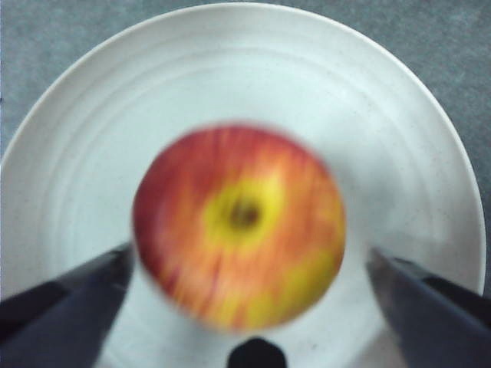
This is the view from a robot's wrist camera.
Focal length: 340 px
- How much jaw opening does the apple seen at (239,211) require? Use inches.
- Around 2.5 inches across.
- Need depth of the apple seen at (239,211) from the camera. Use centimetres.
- The depth is 9.4 centimetres.
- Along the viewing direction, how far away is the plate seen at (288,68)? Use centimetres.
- 17.0 centimetres.
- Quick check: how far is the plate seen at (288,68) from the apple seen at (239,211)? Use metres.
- About 0.101 metres, straight-line.
